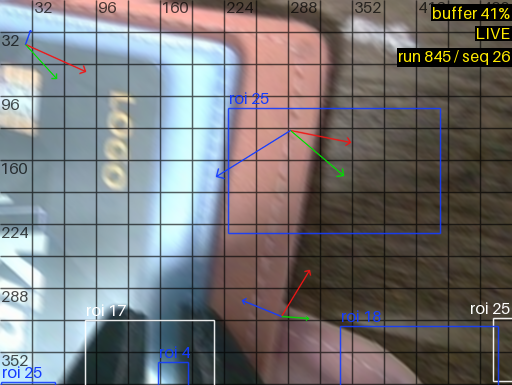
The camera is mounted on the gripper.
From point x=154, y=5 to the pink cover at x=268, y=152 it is 1.1 inches.
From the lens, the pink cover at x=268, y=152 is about 3.5 inches away.
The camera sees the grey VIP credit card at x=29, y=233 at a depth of 4.1 inches.
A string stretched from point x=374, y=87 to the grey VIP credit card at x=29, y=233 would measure 2.4 inches.
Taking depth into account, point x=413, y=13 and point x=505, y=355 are 1.7 inches apart.
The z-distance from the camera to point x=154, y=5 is 3.5 inches.
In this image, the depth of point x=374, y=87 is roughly 3.3 inches.
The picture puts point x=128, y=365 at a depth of 3.0 inches.
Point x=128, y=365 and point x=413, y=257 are 1.6 inches apart.
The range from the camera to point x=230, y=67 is 3.3 inches.
